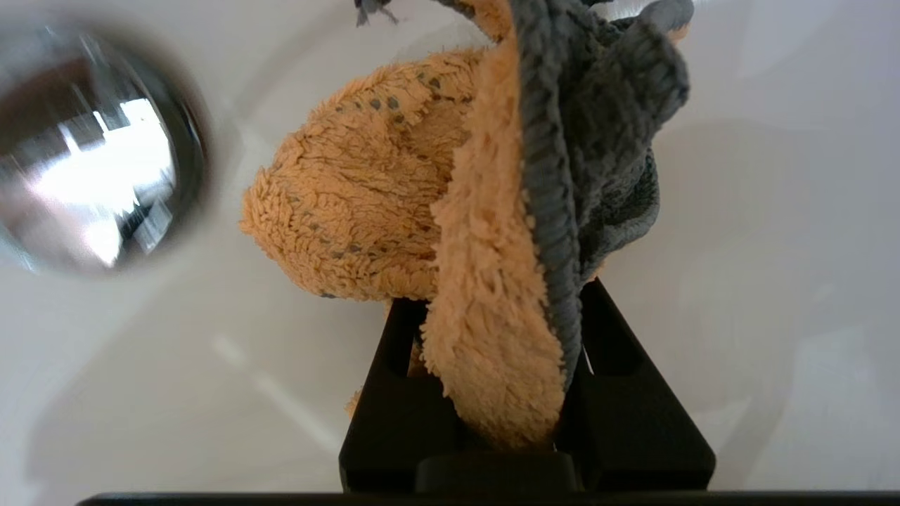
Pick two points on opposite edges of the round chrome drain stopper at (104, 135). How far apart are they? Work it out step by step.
True size ≈ 7.4 cm
Endpoints: (104, 31), (104, 272)
Size in the image = 272 − 31 = 241 px
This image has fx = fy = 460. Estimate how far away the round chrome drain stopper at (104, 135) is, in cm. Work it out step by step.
Depth = focal length × true size / size in the image = 460 × 7.4 / 241 = 14.1 cm
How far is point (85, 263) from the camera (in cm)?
14.8
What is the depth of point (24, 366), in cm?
15.7
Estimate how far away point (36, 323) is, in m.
0.15
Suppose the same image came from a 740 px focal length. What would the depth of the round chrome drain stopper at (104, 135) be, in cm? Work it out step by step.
Depth = focal length × true size / size in the image = 740 × 7.4 / 241 = 22.7 cm
